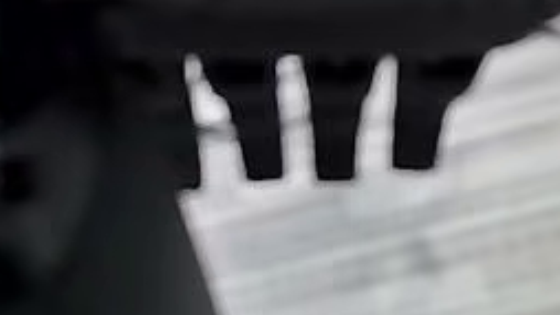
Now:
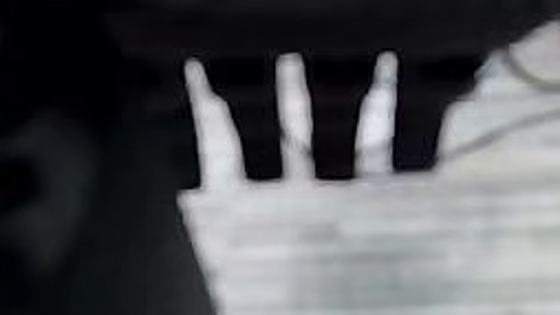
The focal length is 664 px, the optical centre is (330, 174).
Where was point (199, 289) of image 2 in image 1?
on the gripper
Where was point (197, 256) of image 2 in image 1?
on the gripper
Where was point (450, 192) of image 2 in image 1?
hidden
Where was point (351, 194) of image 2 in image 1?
hidden
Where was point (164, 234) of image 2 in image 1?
on the gripper
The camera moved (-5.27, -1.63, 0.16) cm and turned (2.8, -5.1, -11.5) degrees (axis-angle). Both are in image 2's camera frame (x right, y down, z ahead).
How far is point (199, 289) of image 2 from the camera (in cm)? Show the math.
Same point in image 1: it moves with the camera, so can't triangulate
Estimated depth ≈ 6.4 cm
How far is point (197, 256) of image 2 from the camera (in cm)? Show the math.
Same point in image 1: it moves with the camera, so can't triangulate
Estimated depth ≈ 6.5 cm
